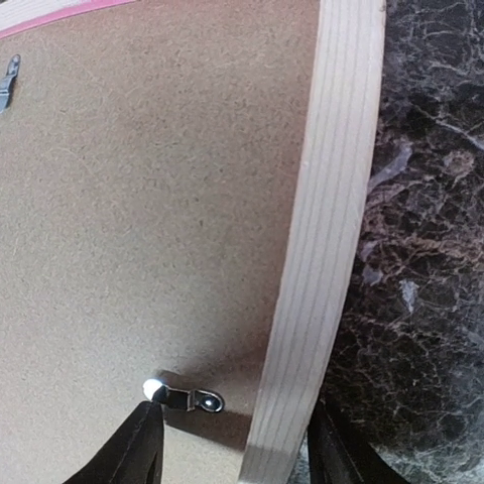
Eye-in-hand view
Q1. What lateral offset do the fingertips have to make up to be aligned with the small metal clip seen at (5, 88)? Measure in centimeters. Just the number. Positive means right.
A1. -9.8

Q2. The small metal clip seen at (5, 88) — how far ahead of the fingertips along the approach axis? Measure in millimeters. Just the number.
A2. 69

